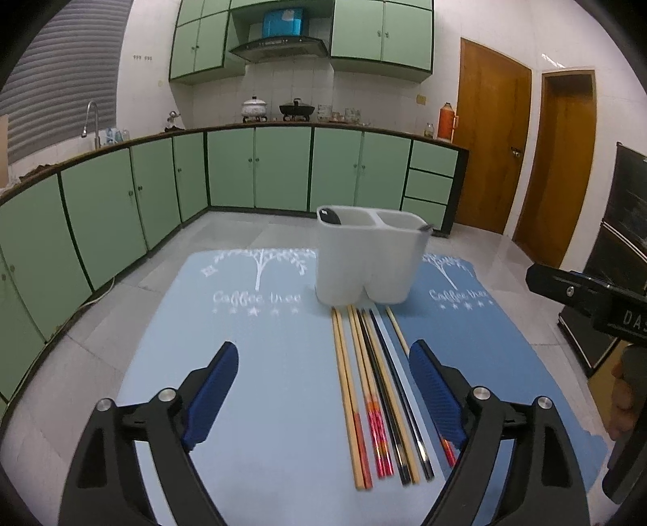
Can you measure pixel (229,214) to pixel (197,365)? Answer in m. Reply in plain English.
Answer: Somewhere around 2.0 metres.
Quick one: depth of pixel (484,197)? Answer in m. Reply in plain English.
Answer: 2.1 metres, roughly.
Which one's further back, pixel (130,354) or pixel (498,248)? Reply in plain English.
Answer: That would be pixel (498,248).
Looking at this photo, what's the depth of pixel (470,204)? Answer in m. Reply in plain English.
Answer: Maybe 2.2 metres.
